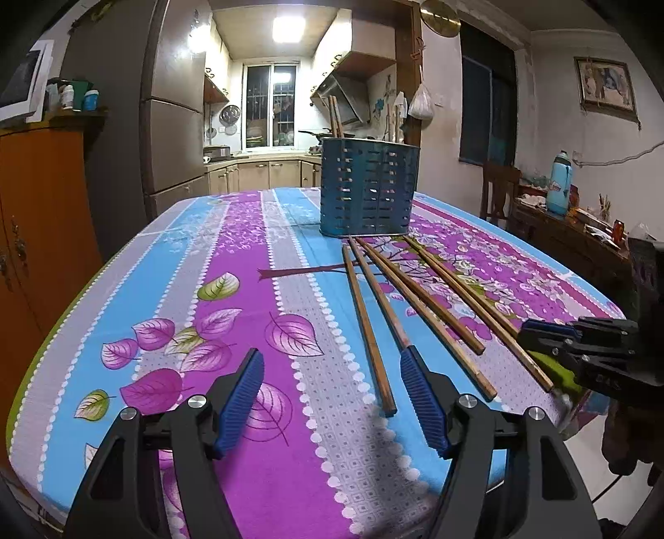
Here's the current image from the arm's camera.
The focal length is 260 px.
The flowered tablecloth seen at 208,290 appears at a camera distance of 0.230 m.
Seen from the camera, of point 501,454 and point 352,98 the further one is point 352,98.
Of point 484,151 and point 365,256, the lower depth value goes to point 365,256.
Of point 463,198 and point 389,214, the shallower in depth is point 389,214.
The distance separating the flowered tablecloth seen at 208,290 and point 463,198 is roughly 1.985 m.
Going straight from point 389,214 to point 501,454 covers 0.333 m.
